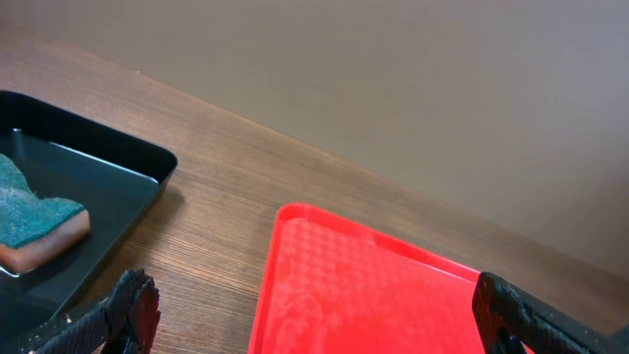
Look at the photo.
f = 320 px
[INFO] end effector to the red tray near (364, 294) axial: 7.4 inches.
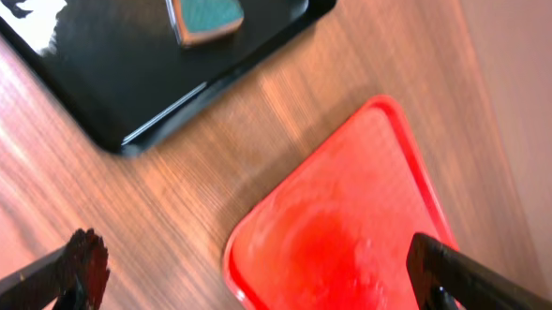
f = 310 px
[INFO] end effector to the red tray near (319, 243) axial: 7.9 inches.
